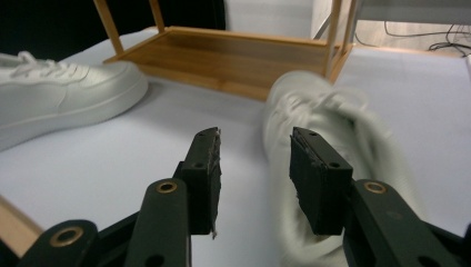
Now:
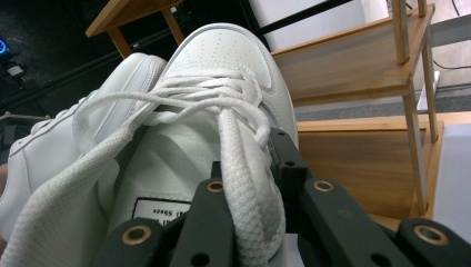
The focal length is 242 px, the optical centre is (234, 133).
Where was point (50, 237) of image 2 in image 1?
out of view
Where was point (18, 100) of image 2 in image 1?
out of view
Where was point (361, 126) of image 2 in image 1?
[291, 39]
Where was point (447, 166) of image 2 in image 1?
[346, 71]
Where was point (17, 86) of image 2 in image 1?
out of view
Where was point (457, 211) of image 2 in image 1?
[343, 96]
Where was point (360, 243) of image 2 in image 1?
on the gripper
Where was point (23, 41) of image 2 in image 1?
out of view
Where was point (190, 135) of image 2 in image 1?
out of view
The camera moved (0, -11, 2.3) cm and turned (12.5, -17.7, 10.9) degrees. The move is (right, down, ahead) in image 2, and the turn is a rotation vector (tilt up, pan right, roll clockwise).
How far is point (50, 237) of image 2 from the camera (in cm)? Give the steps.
Same point in image 1: out of view, so can't triangulate
Depth: about 7.2 cm
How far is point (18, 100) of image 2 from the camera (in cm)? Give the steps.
Same point in image 1: out of view, so can't triangulate
Depth: about 108.0 cm
